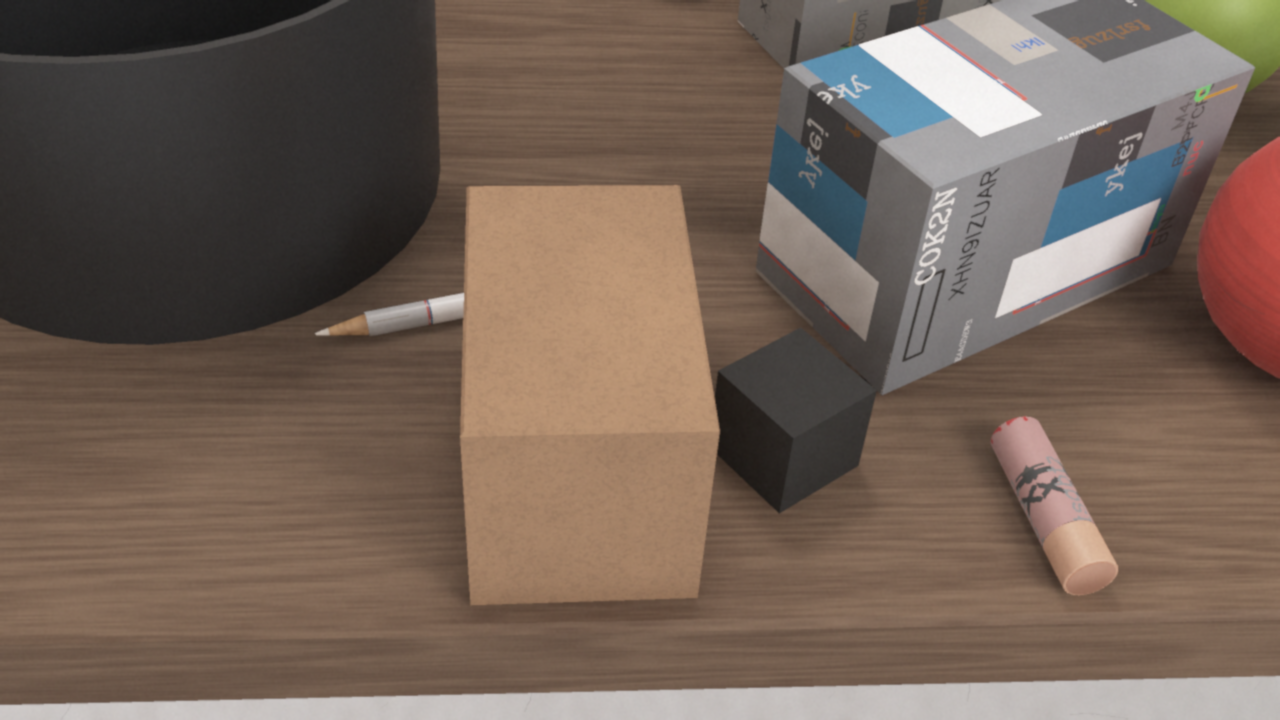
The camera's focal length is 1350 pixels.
What's the camera's distance to the box at (583, 396)? Give it in centimetres. Answer in a sentence.
The range from the camera to the box at (583, 396) is 29.8 cm.

What's the camera's distance to the battery at (1053, 507)? Give it in centimetres. Answer in a sentence.
The range from the camera to the battery at (1053, 507) is 34.7 cm.

What's the camera's distance to the cube at (791, 418)? Give it in centimetres. Answer in a sentence.
The range from the camera to the cube at (791, 418) is 34.2 cm.

What's the camera's distance to the spot at (1272, 46)? Give it in centimetres. Answer in a sentence.
The range from the camera to the spot at (1272, 46) is 47.3 cm.

What's the camera's distance to the spot at (9, 581)? Give it in centimetres. Answer in a sentence.
The range from the camera to the spot at (9, 581) is 33.0 cm.

What's the camera's distance to the spot at (125, 668)? Give it in centimetres. Answer in a sentence.
The range from the camera to the spot at (125, 668) is 32.9 cm.

How far away does the spot at (26, 437) sit from the point where this was shot? Give it in centimetres. Answer in a sentence.
The spot at (26, 437) is at a depth of 36.4 cm.

